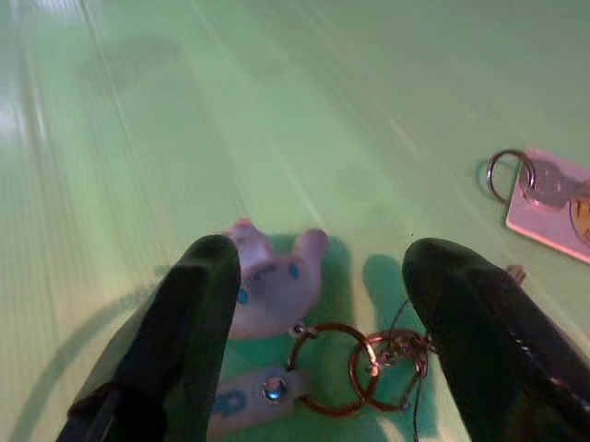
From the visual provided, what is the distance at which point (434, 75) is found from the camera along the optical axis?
19.8cm

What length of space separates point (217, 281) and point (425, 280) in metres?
0.050

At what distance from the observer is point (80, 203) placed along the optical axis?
0.496 feet

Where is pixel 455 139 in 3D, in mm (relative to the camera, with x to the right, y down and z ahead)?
(74, -39, 173)

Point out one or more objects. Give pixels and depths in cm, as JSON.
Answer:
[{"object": "pale strap", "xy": [244, 396], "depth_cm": 10.5}, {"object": "pale rabbit-shaped charm", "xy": [271, 280], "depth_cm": 11.2}]

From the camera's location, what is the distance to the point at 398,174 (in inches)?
6.35

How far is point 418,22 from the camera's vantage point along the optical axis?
0.225 meters

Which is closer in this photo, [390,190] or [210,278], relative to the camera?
[210,278]

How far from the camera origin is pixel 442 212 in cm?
15.1

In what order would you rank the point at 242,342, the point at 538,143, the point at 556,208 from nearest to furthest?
1. the point at 242,342
2. the point at 556,208
3. the point at 538,143

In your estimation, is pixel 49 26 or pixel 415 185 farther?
pixel 49 26

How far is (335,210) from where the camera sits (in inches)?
5.89

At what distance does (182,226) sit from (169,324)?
0.086 meters

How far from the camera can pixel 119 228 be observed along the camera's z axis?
14.5cm

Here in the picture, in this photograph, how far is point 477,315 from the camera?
0.226 feet

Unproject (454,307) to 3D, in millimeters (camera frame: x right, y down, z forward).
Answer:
(33, 18, 78)

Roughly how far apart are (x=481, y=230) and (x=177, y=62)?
6.81 inches

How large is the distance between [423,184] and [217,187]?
0.087m
